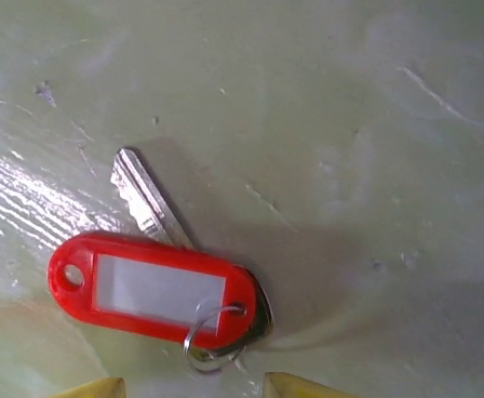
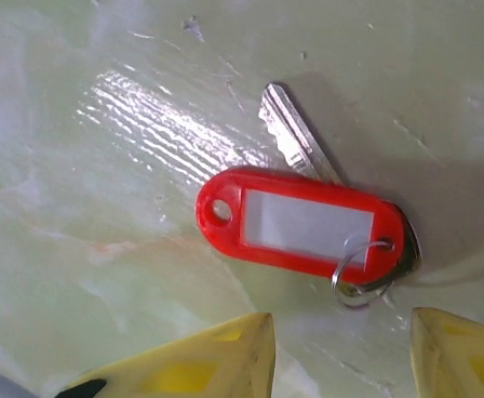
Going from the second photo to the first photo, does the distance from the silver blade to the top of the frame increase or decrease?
increase
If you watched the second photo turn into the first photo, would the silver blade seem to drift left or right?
left
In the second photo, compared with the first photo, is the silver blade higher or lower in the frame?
higher
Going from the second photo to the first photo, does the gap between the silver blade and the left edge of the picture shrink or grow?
shrink
